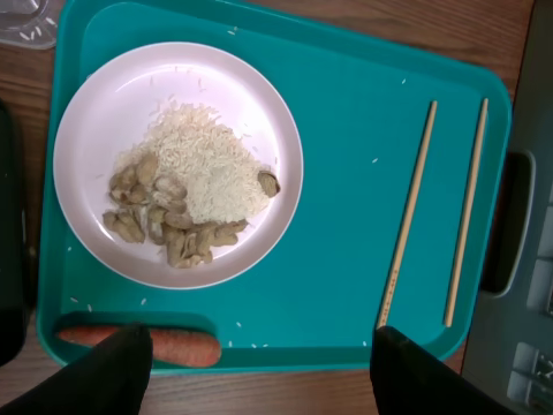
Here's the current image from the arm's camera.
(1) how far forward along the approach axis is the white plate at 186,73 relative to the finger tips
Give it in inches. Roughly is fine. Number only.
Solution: 9
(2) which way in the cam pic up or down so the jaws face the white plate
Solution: up
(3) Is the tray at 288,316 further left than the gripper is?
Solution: No.
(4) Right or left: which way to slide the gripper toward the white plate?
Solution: left
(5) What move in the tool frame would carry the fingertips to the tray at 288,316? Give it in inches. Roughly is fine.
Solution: right by 1, then down by 7, then forward by 8
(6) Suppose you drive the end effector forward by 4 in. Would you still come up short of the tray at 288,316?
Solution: Yes.
